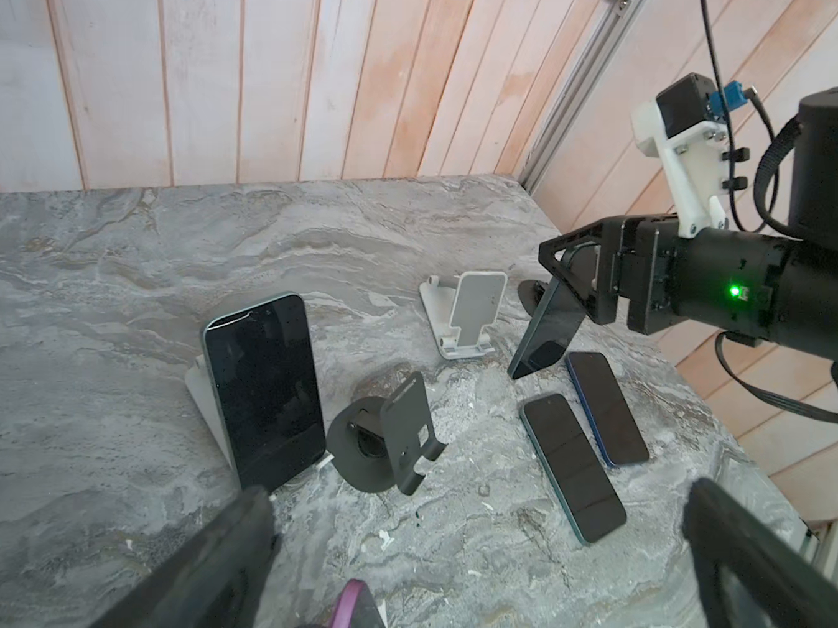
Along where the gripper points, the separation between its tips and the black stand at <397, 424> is 19.7 centimeters.
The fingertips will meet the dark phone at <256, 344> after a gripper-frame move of 15.7 centimeters left, 9.3 centimeters down and 18.6 centimeters forward.
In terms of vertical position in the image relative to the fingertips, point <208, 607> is further down.
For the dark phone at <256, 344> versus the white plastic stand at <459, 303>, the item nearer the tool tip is the dark phone.
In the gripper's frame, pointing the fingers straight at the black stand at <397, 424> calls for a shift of 6.5 centimeters left and 17.9 centimeters down.
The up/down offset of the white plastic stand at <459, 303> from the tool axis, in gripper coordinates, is 16.1 centimeters down.
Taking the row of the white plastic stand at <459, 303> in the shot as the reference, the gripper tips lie below it.
